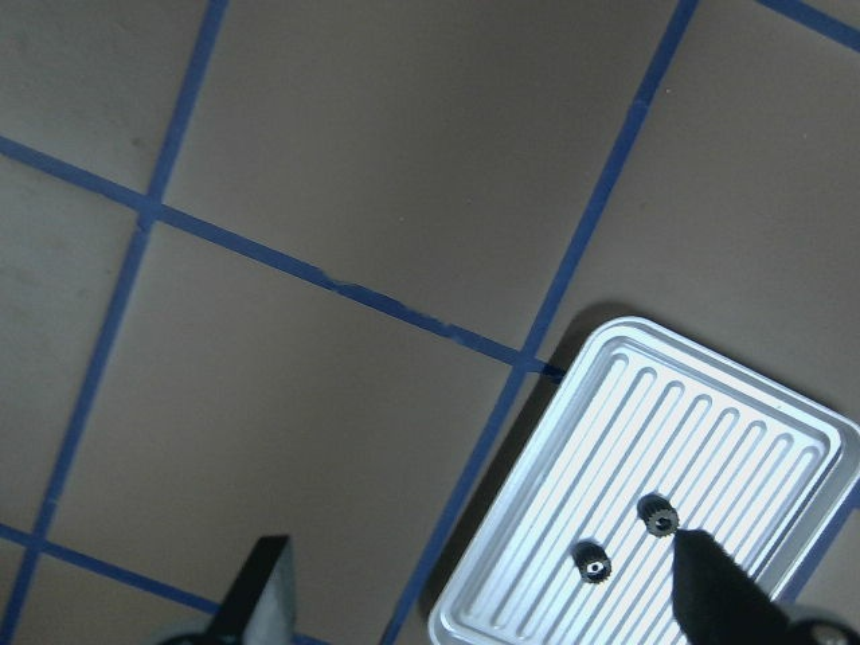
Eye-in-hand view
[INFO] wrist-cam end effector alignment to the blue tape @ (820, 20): 20.2 cm right; 20.6 cm up.
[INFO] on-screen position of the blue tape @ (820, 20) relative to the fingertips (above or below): Above.
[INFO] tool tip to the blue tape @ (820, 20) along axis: 20.9 cm.
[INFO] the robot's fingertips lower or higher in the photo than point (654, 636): Higher.
